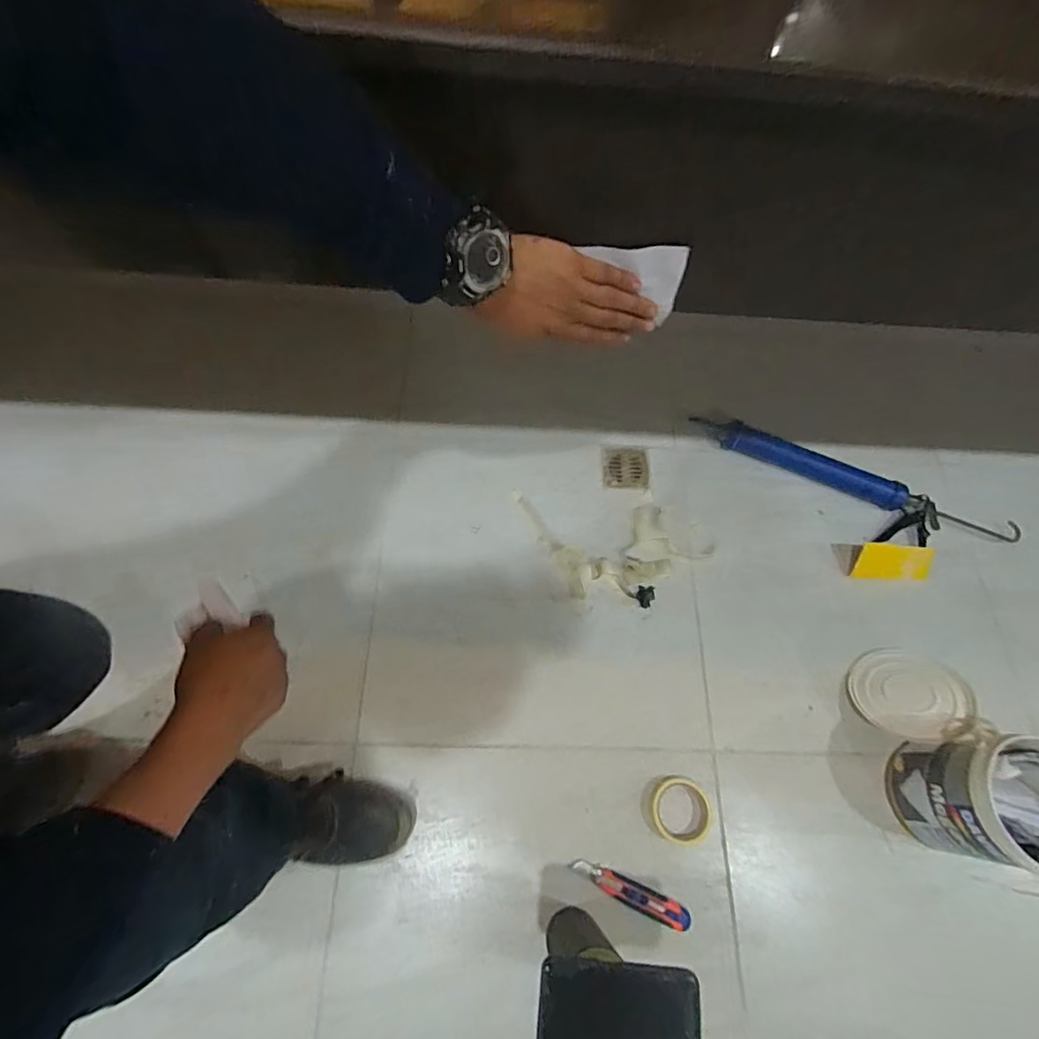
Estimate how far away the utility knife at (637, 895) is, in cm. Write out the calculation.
Edge pixels: (570, 863), (691, 923)
Physical span parallel to the image plane: about 20.6 cm
Apparent span = sqrt((691 - 570)^2 + (923 - 863)^2) = 135 px
Focal length: about 530 px
Distance from the camera = focal length * physical span / apparent span = 530 * 20.6 / 135 = 80.9 cm
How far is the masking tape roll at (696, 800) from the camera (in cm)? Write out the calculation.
Edge pixels: (679, 776), (679, 843)
Physical span parallel to the image plane: about 10.8 cm
Apparent span = 843 - 776 = 67 px
Distance from the camera = focal length * physical span / apparent span = 530 * 10.8 / 67 = 85.4 cm
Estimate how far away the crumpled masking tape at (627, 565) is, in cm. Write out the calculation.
Edge pixels: (538, 541), (714, 550)
Physical span parallel to the image plane: about 34.4 cm
Apparent span = sqrt((714 - 538)^2 + (550 - 541)^2) = 176 px
Distance from the camera = focal length * physical span / apparent span = 530 * 34.4 / 176 = 103.6 cm
